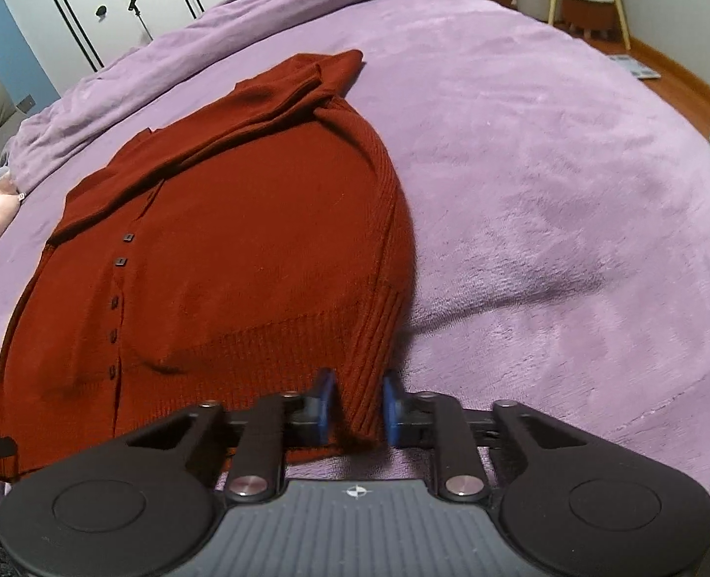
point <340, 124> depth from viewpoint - 10.8 inches
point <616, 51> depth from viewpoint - 48.5 inches
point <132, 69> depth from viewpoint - 31.5 inches
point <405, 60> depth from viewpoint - 14.4 inches
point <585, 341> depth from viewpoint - 5.8 inches
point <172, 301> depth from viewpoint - 8.8 inches
